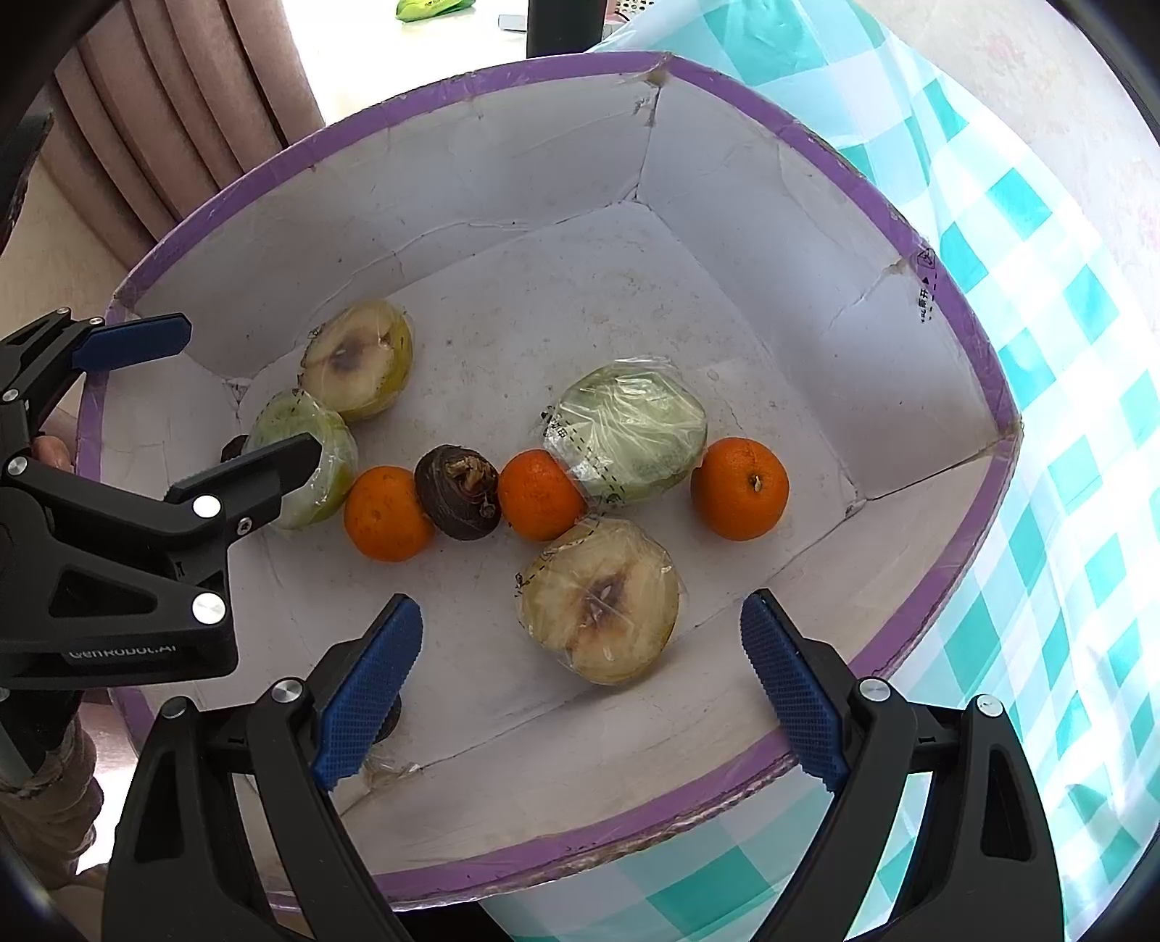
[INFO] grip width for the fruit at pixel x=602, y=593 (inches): 2.4
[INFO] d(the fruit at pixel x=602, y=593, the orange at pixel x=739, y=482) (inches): 2.8
